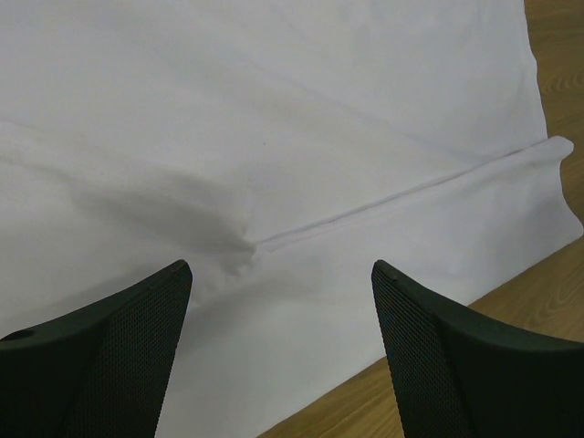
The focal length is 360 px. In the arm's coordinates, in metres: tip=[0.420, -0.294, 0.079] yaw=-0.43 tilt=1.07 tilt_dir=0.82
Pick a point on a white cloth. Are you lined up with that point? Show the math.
White cloth: at (280, 145)
Where the gripper would land if lowered straight down: (232, 266)
Gap right in the picture ≈ 0.028 m
Gap up in the picture ≈ 0.072 m
Picture right, in the arm's axes = (cos(yaw), sin(yaw)) = (cos(-0.43), sin(-0.43)) = (0.909, -0.417)
Picture up, in the arm's axes = (-sin(yaw), cos(yaw)) = (0.417, 0.909)
Move = gap right × picture right + gap up × picture up = 0.028 × (0.909, -0.417) + 0.072 × (0.417, 0.909) = (0.055, 0.054) m
New position = tip + move = (0.420, -0.294) + (0.055, 0.054) = (0.475, -0.240) m
Distance to move = √(0.055² + 0.054²) = 0.077 m
Lined up (within 0.02 m)? 0.077 ≥ 0.02, so no
